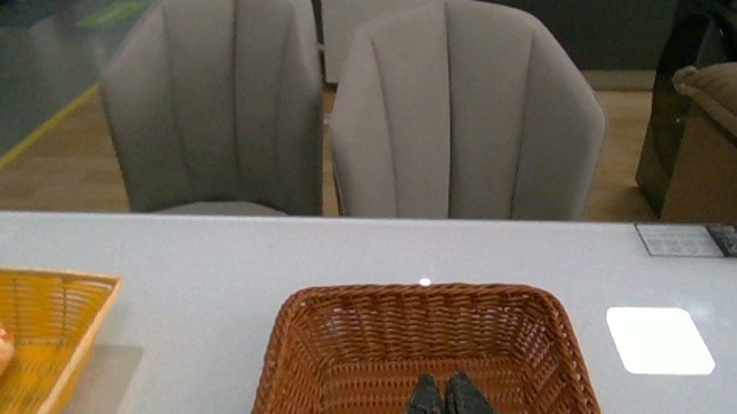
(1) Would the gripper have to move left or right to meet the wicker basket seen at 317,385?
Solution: Going by the photo, left.
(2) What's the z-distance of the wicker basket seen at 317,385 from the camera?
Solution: It's roughly 0.531 m from the lens.
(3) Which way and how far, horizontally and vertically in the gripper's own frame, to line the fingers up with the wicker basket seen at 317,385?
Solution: It's 0.075 m to the left and 0.296 m down in the gripper's frame.
